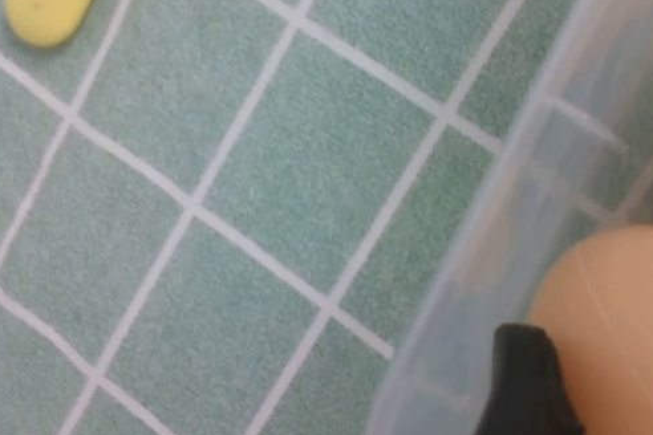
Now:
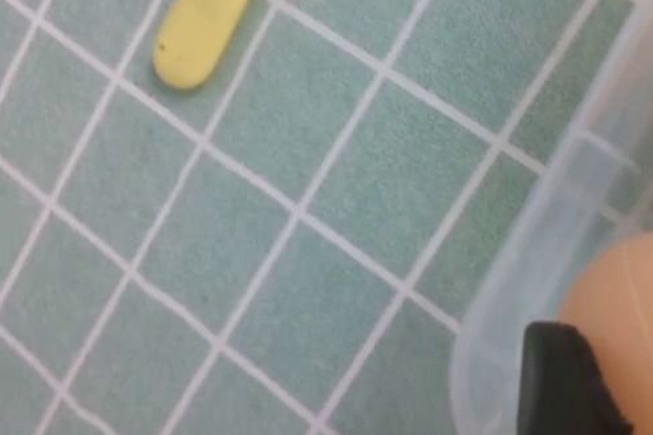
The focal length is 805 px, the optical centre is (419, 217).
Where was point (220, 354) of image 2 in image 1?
[98, 389]
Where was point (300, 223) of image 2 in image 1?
[195, 220]
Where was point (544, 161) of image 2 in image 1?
[502, 137]
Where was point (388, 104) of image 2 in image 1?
[303, 64]
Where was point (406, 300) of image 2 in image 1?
[330, 320]
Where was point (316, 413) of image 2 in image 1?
out of view
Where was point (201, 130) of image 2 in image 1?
[68, 100]
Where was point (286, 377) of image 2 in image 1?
[179, 418]
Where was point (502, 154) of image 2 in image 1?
[450, 129]
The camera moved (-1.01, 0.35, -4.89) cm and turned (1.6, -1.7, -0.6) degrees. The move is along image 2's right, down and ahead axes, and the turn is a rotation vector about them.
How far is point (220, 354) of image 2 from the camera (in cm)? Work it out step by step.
In image 1: (98, 389)
Lens distortion: small
Corrected for the turn = (98, 389) rotated by (-1.6, 1.7, 0.6) degrees = (122, 407)
Shift in x = 122 - 220 = -98 px
Pixels from centre = 122 - 419 = -297 px
Depth = (focal length × move right - pixels from centre × move ahead) / shift = (805 × (-1.01) - (-297) × (-4.89)) / (-98) = (-813.05 - 1452.33) / (-98) = -2265.38 / (-98) = 23.1 cm
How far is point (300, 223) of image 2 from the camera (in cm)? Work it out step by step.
In image 1: (195, 220)
Lens distortion: small
Corrected for the turn = (195, 220) rotated by (-1.6, 1.7, 0.6) degrees = (220, 240)
Shift in x = 220 - 300 = -80 px
Pixels from centre = 220 - 419 = -199 px
Depth = (focal length × move right - pixels from centre × move ahead) / shift = (805 × (-1.01) - (-199) × (-4.89)) / (-80) = (-813.05 - 973.11) / (-80) = -1786.16 / (-80) = 22.3 cm
